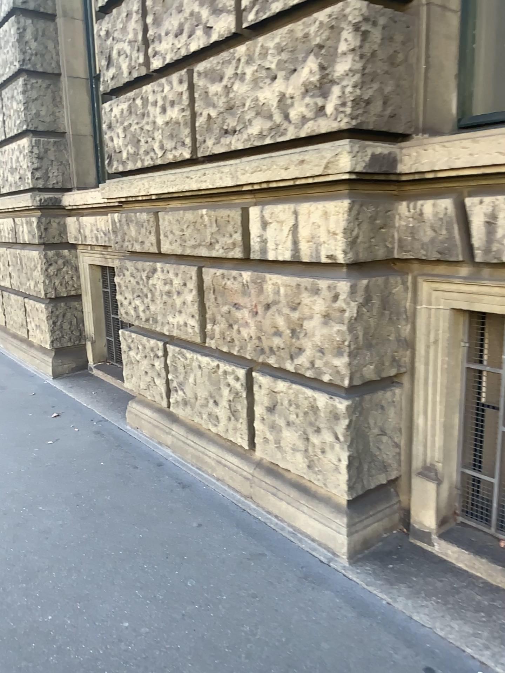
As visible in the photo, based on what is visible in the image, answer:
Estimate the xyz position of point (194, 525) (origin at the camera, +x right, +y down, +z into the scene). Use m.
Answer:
(-0.29, 0.99, 2.81)

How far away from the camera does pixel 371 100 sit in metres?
2.18

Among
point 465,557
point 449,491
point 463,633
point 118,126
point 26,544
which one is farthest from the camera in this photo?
point 118,126

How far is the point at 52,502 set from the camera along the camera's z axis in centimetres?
310

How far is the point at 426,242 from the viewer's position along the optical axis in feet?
7.30

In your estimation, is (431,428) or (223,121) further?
(223,121)

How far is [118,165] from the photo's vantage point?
11.7ft

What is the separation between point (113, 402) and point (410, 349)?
3.10 metres

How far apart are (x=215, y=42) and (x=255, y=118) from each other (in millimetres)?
504

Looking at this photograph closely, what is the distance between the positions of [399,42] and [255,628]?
7.67 feet

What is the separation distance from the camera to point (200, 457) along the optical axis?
3334 millimetres

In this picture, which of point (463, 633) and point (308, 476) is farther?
point (308, 476)

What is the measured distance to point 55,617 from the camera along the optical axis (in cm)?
220

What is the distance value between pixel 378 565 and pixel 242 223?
65.9 inches

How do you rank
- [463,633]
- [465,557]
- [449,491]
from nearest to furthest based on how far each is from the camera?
[463,633] → [465,557] → [449,491]

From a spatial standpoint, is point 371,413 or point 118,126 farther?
point 118,126

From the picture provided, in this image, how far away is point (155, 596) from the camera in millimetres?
2293

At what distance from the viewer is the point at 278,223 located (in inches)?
97.7

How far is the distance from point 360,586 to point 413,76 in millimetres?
2100

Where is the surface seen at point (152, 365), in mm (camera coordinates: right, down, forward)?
(-660, 243, 3719)

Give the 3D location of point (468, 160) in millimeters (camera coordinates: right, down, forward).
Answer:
(780, -607, 2004)

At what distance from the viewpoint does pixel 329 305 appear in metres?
2.30

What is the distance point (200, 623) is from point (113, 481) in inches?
53.1
